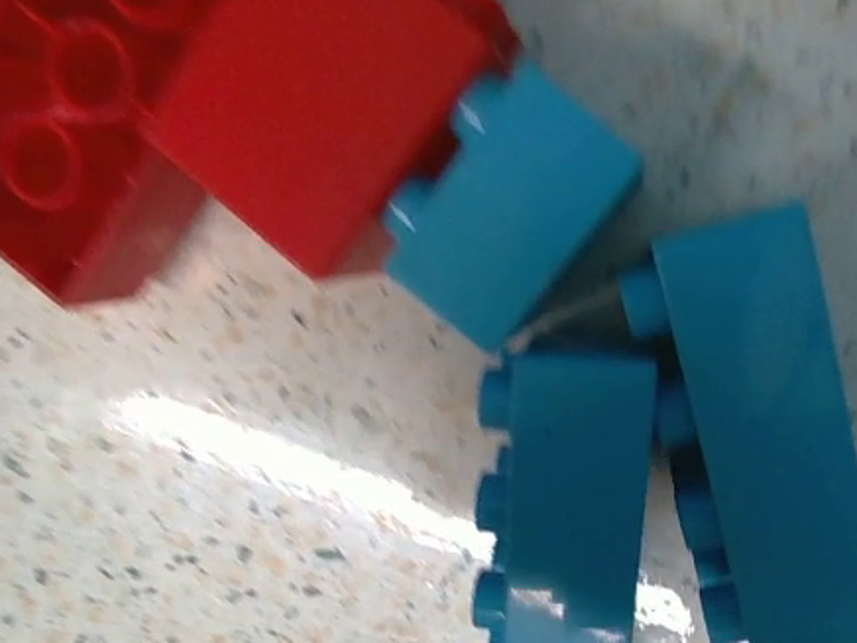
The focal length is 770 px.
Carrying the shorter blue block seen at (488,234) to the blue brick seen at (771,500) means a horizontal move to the right in the frame.
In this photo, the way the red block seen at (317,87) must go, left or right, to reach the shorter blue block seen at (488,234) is right.
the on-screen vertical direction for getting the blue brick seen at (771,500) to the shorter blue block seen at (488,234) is up
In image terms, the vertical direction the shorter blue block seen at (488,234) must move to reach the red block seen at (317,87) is up.
